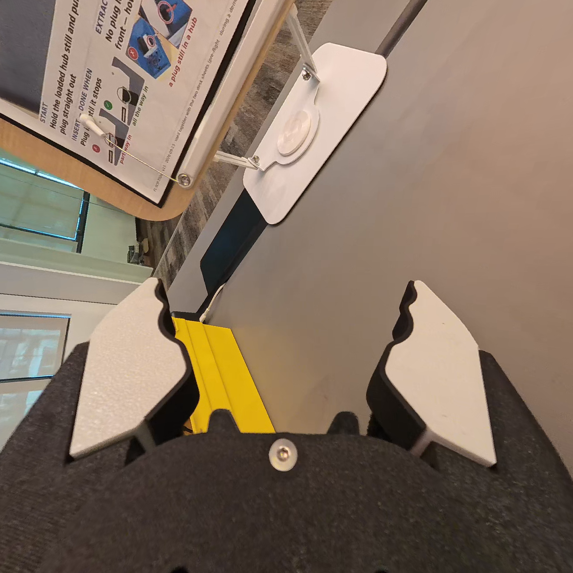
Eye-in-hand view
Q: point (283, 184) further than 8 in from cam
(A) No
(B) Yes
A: B
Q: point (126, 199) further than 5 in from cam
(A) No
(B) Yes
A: B
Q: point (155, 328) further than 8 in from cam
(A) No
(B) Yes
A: A
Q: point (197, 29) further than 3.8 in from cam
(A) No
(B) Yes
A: B
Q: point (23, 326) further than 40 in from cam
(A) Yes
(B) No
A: A
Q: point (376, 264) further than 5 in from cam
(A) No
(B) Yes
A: B
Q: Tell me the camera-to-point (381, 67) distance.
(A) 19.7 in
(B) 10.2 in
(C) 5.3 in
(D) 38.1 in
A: B
